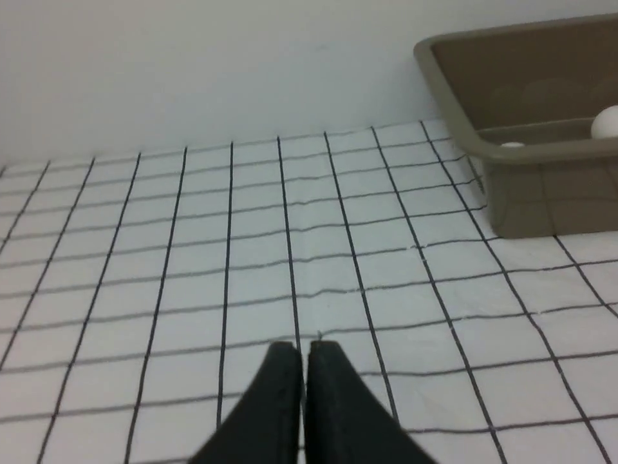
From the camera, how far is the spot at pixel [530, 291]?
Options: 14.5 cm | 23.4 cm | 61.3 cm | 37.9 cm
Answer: 37.9 cm
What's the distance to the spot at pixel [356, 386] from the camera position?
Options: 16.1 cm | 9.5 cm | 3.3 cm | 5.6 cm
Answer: 9.5 cm
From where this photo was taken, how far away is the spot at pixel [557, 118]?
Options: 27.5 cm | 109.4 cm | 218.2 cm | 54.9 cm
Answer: 54.9 cm
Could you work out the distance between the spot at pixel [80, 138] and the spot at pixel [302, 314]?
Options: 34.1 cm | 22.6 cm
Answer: 34.1 cm
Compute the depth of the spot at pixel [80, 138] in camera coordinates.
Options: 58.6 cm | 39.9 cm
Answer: 58.6 cm
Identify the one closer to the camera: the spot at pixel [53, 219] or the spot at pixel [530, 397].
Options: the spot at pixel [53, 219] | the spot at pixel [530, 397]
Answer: the spot at pixel [530, 397]
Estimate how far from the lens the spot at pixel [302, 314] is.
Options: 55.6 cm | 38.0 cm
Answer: 38.0 cm
